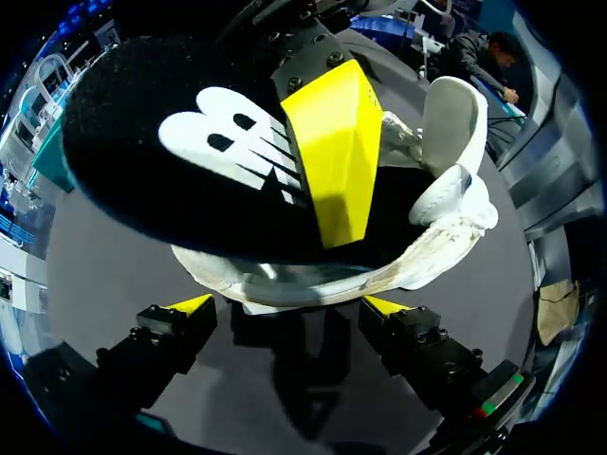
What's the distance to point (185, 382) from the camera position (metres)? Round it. Approx. 0.13 m
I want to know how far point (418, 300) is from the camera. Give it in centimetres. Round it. Approx. 16 cm
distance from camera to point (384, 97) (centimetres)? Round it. Approx. 27 cm
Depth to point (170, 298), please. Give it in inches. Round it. Approx. 6 in
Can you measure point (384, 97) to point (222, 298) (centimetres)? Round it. Approx. 38 cm
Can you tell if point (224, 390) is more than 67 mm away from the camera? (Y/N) Y
